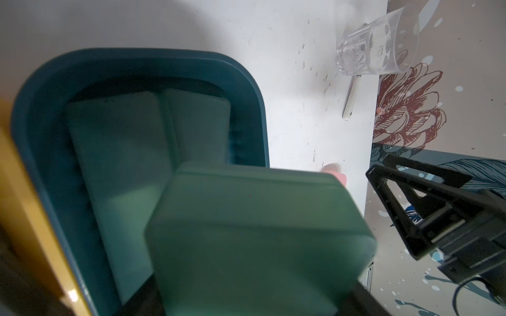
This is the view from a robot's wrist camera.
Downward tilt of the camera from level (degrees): 54 degrees
